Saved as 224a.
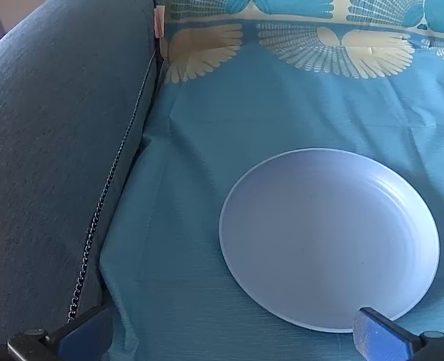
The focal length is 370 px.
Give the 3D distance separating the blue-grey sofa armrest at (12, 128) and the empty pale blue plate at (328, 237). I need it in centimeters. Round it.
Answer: 29 cm
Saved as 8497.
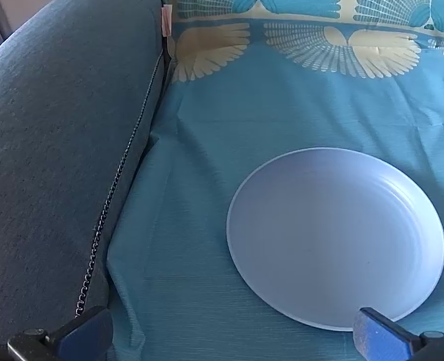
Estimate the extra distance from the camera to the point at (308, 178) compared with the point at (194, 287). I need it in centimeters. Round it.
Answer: 7 cm
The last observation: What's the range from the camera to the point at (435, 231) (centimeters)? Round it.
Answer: 30 cm
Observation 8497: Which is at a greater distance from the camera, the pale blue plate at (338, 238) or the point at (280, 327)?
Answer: the pale blue plate at (338, 238)
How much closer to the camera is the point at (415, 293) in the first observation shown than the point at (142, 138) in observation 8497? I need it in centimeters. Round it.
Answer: 18 cm
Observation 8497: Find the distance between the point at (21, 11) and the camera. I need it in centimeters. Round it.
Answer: 79 cm
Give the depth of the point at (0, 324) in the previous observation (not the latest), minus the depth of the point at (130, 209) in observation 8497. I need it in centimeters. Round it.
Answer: -18 cm
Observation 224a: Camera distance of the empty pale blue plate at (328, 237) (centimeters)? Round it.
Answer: 33 cm
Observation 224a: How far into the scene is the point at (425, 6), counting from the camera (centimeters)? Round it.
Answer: 54 cm
